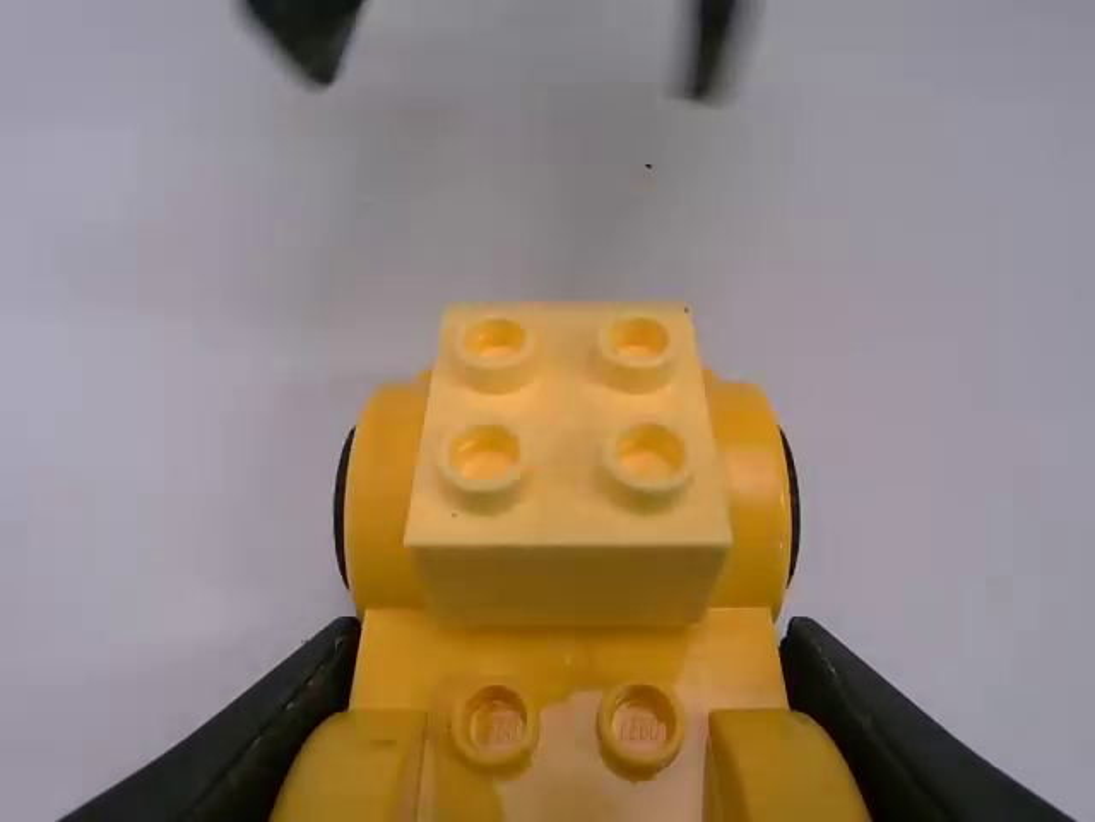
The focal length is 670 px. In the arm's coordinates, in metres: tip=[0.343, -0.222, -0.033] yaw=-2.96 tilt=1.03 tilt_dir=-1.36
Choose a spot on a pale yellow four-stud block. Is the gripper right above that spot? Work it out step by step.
Pale yellow four-stud block: at (565, 574)
Spot straight below the gripper: (565, 660)
Error right in the image ≈ 0.001 m
Error up in the image ≈ 0.002 m
Image right, in the arm's axes = (cos(yaw), sin(yaw)) = (cos(-2.96), sin(-2.96)) = (-0.984, -0.181)
Image up, in the arm's axes = (-sin(yaw), cos(yaw)) = (0.181, -0.984)
Move = error right * image right + error up * image up = 0.001 * (-0.984, -0.181) + 0.002 * (0.181, -0.984) = (-0.001, -0.002) m
Goal = tip + move = (0.343, -0.222) + (-0.001, -0.002) = (0.342, -0.224) m
Length of the move = sqrt((-0.001)^2 + (-0.002)^2) = 0.002 m
Lined up (within 0.02 m)? 0.002 < 0.02, so yes
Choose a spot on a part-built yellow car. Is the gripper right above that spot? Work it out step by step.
Part-built yellow car: at (565, 658)
Spot straight below the gripper: (565, 660)
Error right in the image ≈ 0.000 m
Error up in the image ≈ -0.003 m
Image right, in the arm's axes = (cos(yaw), sin(yaw)) = (cos(-2.96), sin(-2.96)) = (-0.984, -0.181)
Image up, in the arm's axes = (-sin(yaw), cos(yaw)) = (0.181, -0.984)
Move = error right * image right + error up * image up = 0.000 * (-0.984, -0.181) + (-0.003) * (0.181, -0.984) = (-0.001, 0.003) m
Goal = tip + move = (0.343, -0.222) + (-0.001, 0.003) = (0.342, -0.219) m
Length of the move = sqrt((-0.001)^2 + 0.003^2) = 0.003 m
Lined up (within 0.02 m)? 0.003 < 0.02, so yes
